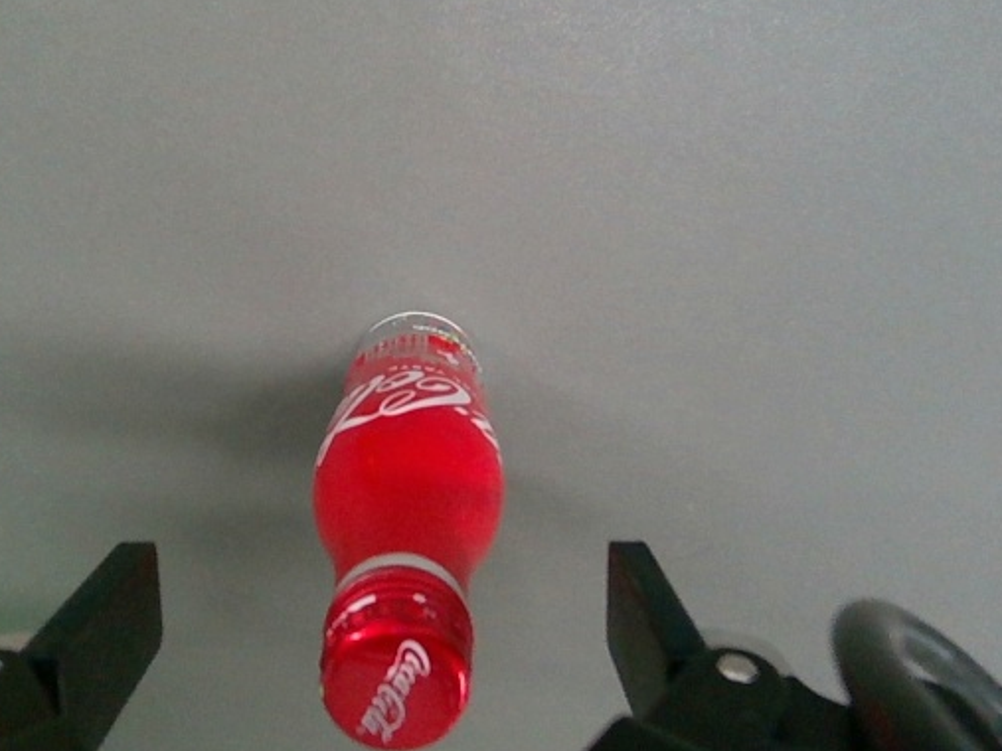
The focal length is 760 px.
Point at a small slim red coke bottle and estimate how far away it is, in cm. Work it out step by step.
Location: (410, 487)
Opposite edges: (319, 531), (495, 531)
Size in pixels = 495 - 319 = 176 px
Physical size ≈ 3.9 cm
Distance = focal length × physical size / size in pixels = 760 × 3.9 / 176 = 16.8 cm
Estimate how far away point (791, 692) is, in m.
0.096
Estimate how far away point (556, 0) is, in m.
0.282
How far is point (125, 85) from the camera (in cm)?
28.6
